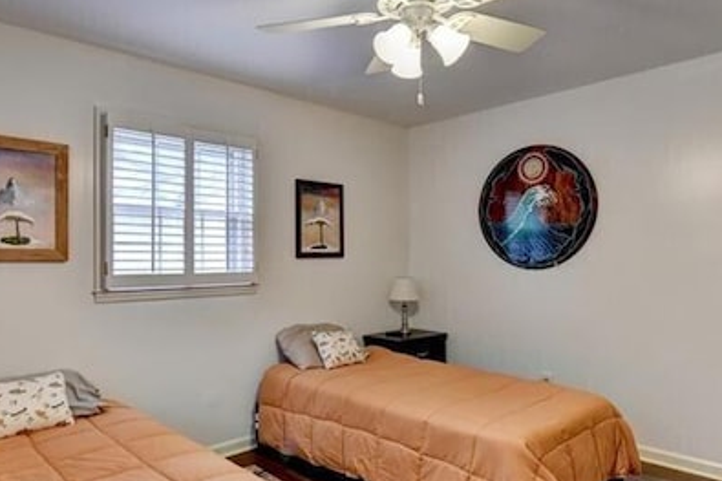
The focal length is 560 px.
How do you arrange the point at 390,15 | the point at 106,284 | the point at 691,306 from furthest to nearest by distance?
the point at 691,306, the point at 106,284, the point at 390,15

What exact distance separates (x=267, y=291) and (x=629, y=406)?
253 centimetres

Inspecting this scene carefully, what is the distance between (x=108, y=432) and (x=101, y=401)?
39 cm

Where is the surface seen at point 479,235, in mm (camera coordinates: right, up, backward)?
(947, 44, -4615)

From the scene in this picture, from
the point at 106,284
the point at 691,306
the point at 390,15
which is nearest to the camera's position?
the point at 390,15

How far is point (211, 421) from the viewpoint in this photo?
354cm

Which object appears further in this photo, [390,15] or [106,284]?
[106,284]

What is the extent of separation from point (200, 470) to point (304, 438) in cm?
135

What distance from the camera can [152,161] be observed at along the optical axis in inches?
128

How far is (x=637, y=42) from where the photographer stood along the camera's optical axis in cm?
323

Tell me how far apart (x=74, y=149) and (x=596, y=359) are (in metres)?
3.59

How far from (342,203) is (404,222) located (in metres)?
0.83

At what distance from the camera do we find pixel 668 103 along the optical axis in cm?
365

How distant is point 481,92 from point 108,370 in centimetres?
310

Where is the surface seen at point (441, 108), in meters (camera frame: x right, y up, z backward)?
(0.63, 1.05, -4.52)

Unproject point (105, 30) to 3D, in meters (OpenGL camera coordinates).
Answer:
(-1.34, 1.10, -2.81)

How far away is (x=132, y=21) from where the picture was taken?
270 cm

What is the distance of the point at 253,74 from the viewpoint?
140 inches

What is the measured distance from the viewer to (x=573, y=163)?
4063mm

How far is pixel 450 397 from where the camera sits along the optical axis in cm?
303

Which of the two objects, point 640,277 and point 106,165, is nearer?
point 106,165

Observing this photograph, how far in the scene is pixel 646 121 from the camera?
3.75 m

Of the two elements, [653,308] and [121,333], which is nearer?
[121,333]
